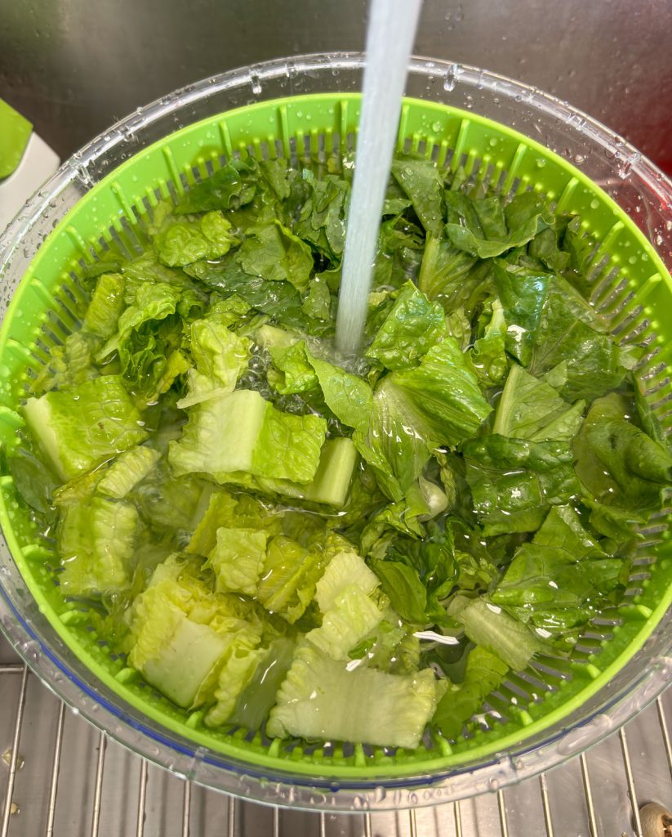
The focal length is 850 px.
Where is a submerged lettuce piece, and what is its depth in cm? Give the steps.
Position in the image: (351, 703)
Endpoints: (278, 696), (433, 709)
Apparent span = √((433 − 278)² + (709 − 696)²) = 156 px
Real span ≈ 5.8 cm
Depth = focal length × real span / apparent span = 850 × 5.8 / 156 = 31.6 cm
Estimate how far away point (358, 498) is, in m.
0.357
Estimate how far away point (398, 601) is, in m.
0.336
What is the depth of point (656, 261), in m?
0.350
